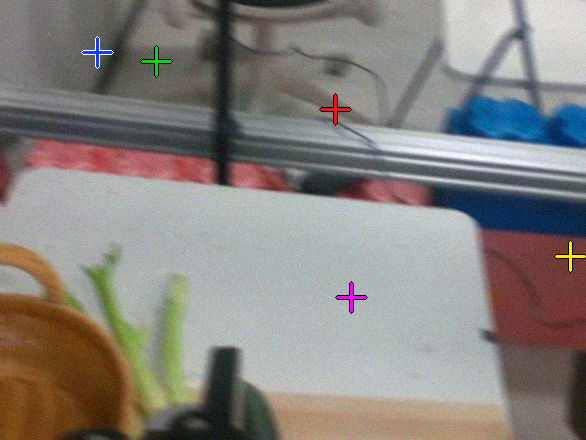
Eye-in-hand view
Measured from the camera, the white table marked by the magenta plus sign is 0.8m away.
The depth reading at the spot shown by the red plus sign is 2.4m.
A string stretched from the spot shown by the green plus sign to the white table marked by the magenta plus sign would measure 2.0m.
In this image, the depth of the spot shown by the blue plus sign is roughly 2.2m.
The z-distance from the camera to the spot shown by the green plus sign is 2.6m.
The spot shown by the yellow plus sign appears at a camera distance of 1.5m.
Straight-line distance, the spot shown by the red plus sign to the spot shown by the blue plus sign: 0.7m.
